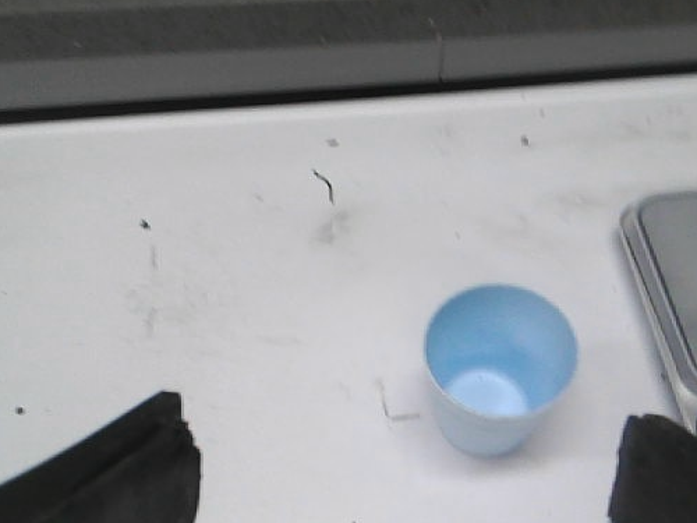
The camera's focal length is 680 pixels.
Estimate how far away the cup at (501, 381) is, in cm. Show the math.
Actual span ≈ 9.2 cm
Endpoints: (501, 285), (501, 453)
Apparent span = 453 - 285 = 168 px
Depth = focal length * actual span / apparent span = 680 * 9.2 / 168 = 37.2 cm
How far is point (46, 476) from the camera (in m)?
0.080
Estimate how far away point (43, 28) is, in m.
0.460
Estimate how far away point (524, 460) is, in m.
0.386
